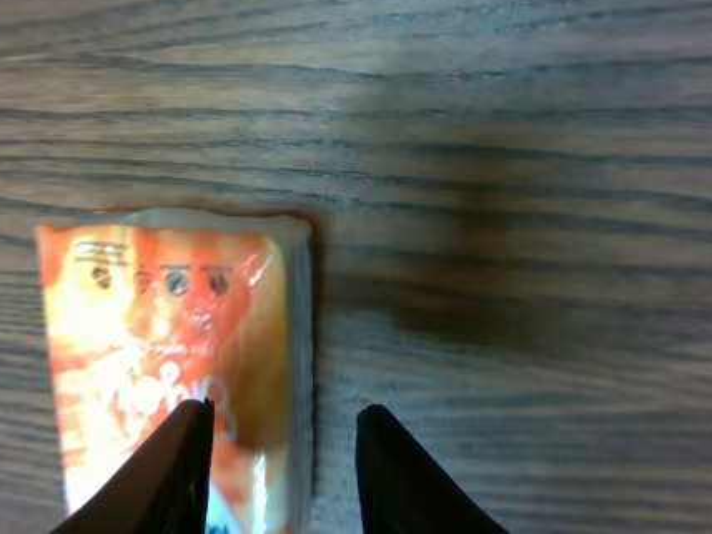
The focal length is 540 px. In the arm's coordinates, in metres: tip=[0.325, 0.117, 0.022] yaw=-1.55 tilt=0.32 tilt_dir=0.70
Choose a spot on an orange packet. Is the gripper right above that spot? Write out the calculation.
Orange packet: at (177, 285)
Going straight down, the gripper lands at: (293, 415)
Offset right in the picture ≈ -0.021 m
Offset up in the picture ≈ 0.024 m
Picture right, in the arm's axes = (cos(yaw), sin(yaw)) = (cos(-1.55), sin(-1.55)) = (0.021, -1.000)
Picture up, in the arm's axes = (-sin(yaw), cos(yaw)) = (1.000, 0.021)
Move = offset right × picture right + offset up × picture up = -0.021 × (0.021, -1.000) + 0.024 × (1.000, 0.021) = (0.024, 0.022) m
Target = tip + move = (0.325, 0.117) + (0.024, 0.022) = (0.349, 0.139) m
Distance to move = √(0.024² + 0.022²) = 0.033 m
Lined up (within 0.02 m)? 0.033 ≥ 0.02, so no
